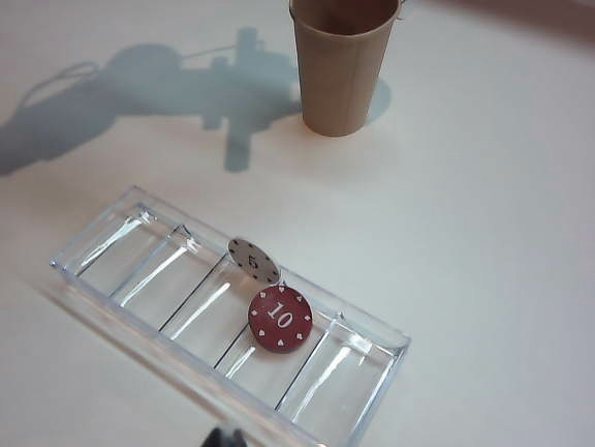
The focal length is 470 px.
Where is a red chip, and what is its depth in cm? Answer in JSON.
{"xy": [280, 319], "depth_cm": 27.4}
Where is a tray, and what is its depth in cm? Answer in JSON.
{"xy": [141, 326], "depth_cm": 28.8}
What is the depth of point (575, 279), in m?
0.30
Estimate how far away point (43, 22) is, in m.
0.49
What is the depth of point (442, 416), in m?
0.25
